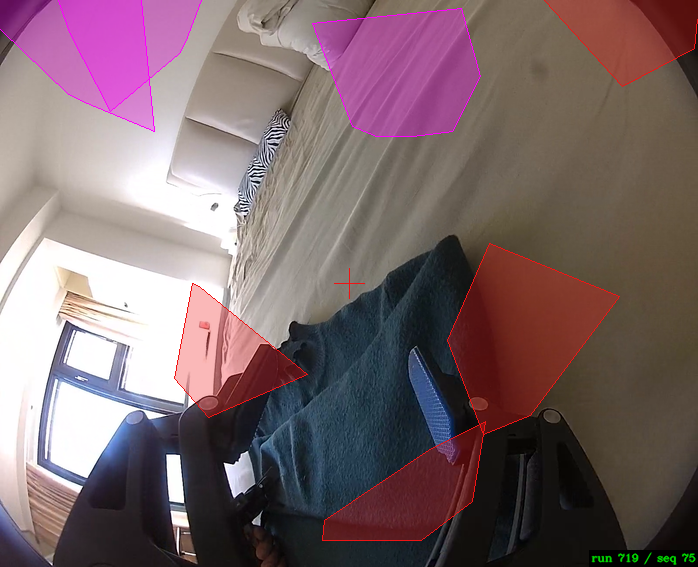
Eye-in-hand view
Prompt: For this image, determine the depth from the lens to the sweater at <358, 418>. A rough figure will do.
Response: About 0.19m

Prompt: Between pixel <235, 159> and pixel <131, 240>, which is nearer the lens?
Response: Pixel <235, 159>

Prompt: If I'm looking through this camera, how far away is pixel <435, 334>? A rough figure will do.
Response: About 0.15m

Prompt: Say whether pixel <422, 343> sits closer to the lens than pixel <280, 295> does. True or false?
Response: True

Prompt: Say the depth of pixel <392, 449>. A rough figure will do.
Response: About 0.15m

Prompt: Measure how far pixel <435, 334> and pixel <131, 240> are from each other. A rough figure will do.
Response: About 2.75m

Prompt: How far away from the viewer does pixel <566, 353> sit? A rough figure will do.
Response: About 0.09m

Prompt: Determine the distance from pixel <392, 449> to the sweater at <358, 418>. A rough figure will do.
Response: About 0.05m

